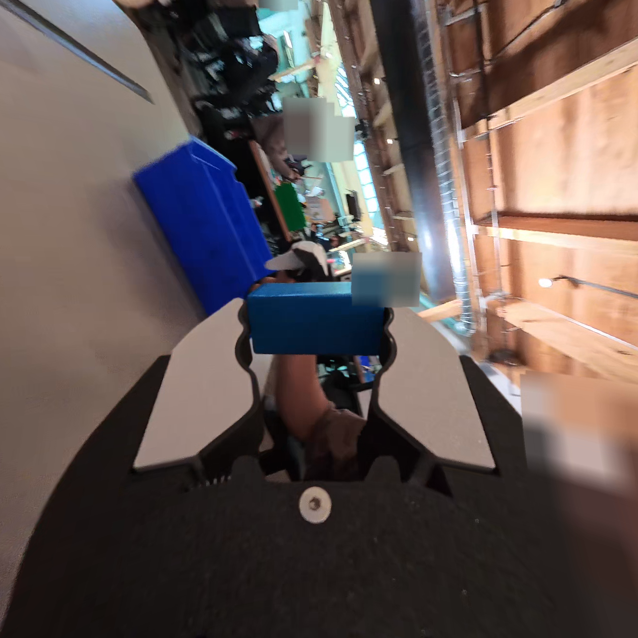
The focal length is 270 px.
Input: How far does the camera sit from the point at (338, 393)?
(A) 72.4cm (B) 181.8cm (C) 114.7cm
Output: C
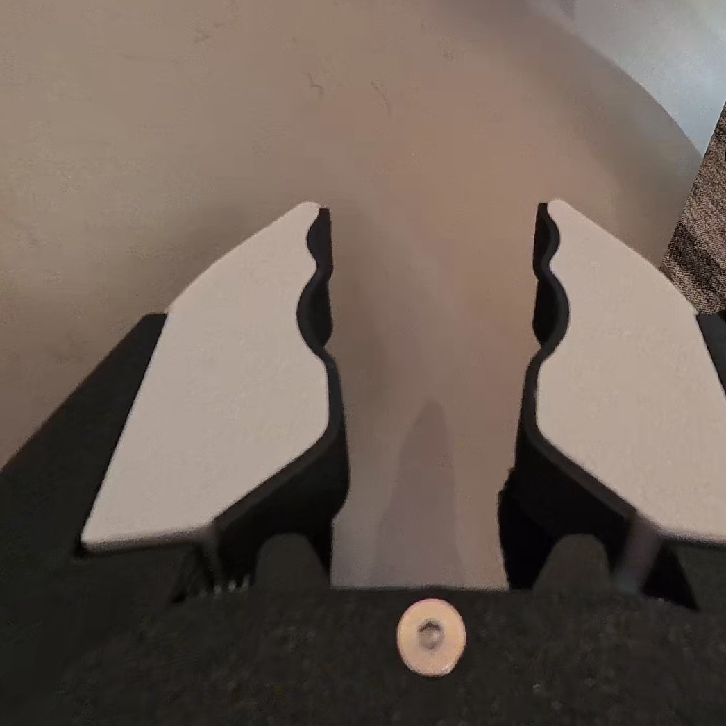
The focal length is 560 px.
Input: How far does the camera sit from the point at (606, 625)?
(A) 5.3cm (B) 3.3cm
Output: A
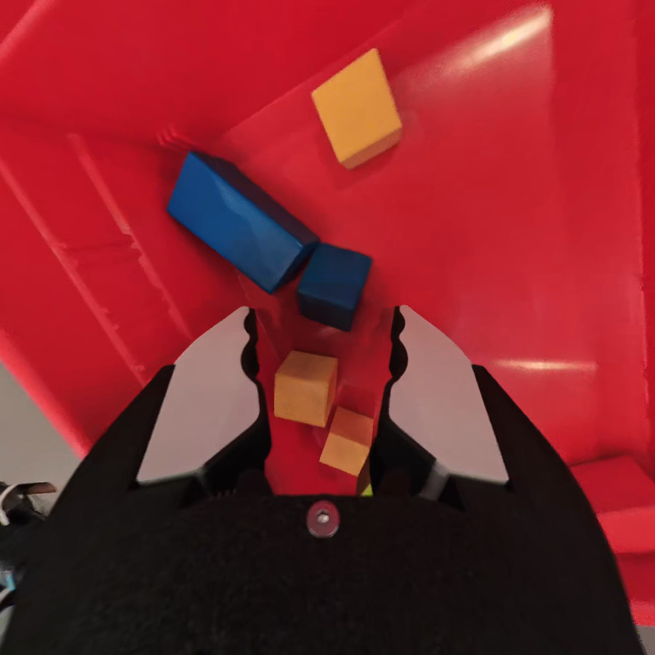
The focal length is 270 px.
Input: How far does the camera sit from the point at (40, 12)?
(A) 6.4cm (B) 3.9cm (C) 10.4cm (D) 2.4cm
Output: A
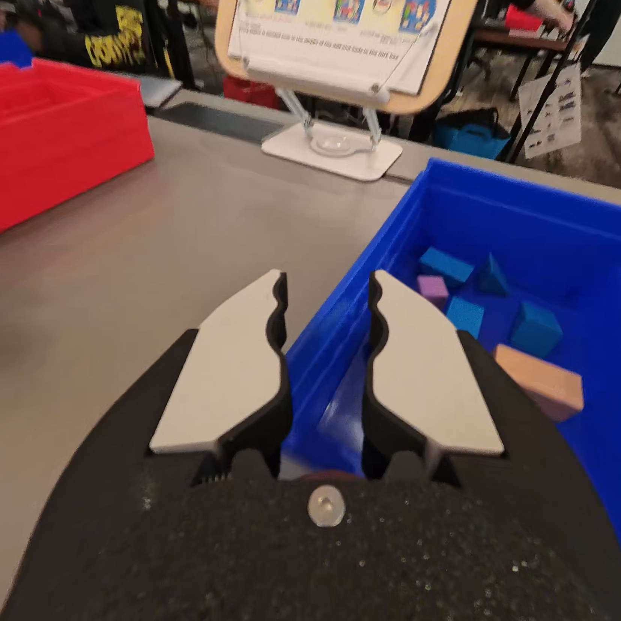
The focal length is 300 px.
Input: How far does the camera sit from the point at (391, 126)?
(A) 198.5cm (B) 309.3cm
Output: A
